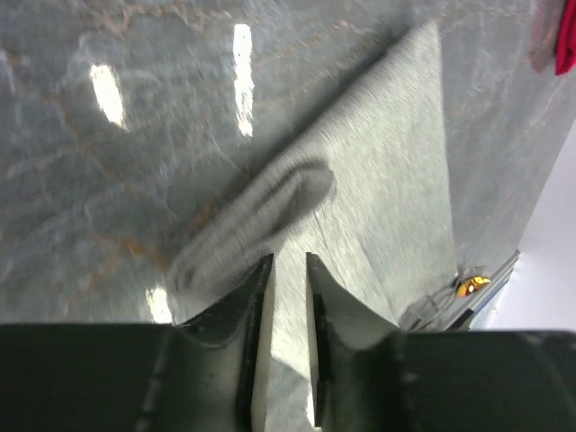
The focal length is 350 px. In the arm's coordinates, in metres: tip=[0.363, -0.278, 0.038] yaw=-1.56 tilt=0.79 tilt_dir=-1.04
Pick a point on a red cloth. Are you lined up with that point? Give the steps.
Red cloth: pixel (562, 54)
Where the gripper would land if it went straight down: (268, 247)
Offset right in the picture ≈ 0.352 m
Offset up in the picture ≈ 0.058 m
Picture right, in the arm's axes = (cos(yaw), sin(yaw)) = (cos(-1.56), sin(-1.56)) = (0.011, -1.000)
Picture up, in the arm's axes = (-sin(yaw), cos(yaw)) = (1.000, 0.011)
Move = offset right × picture right + offset up × picture up = 0.352 × (0.011, -1.000) + 0.058 × (1.000, 0.011) = (0.062, -0.351) m
New position = tip + move = (0.363, -0.278) + (0.062, -0.351) = (0.425, -0.629) m
Distance to move = √(0.062² + (-0.351)²) = 0.356 m
Lined up (within 0.02 m)? 0.356 ≥ 0.02, so no
